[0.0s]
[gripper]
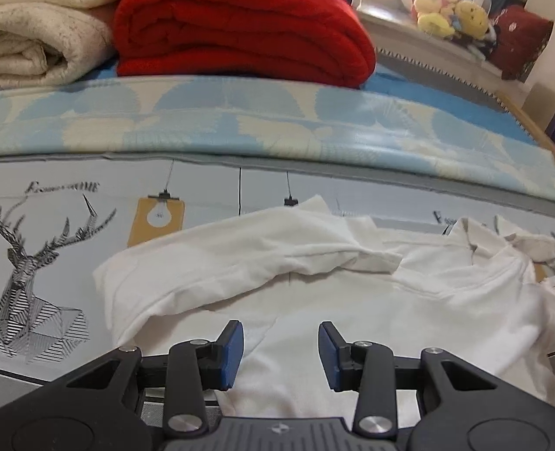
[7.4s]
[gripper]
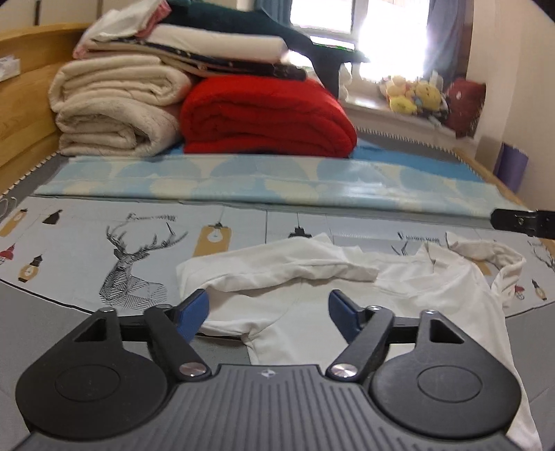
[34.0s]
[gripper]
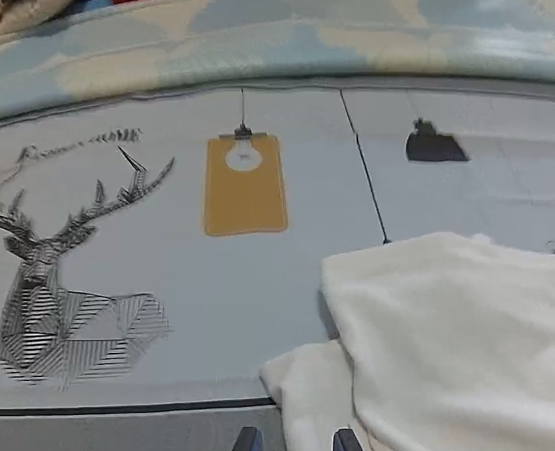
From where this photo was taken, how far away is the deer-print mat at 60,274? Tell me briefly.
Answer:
Estimated at 324 millimeters.
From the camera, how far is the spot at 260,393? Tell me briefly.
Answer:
About 262 millimeters from the camera.
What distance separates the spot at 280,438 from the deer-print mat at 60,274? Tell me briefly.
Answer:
About 191 millimeters.
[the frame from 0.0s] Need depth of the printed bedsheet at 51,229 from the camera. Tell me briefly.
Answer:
330 millimeters.
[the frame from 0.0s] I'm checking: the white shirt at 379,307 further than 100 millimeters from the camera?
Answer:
Yes
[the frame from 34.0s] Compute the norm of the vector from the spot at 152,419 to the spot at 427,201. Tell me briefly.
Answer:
Close to 249 millimeters.
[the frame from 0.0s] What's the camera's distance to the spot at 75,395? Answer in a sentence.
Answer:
I'd say 59 millimeters.
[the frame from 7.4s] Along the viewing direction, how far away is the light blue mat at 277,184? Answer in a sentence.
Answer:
It's about 665 millimeters away.
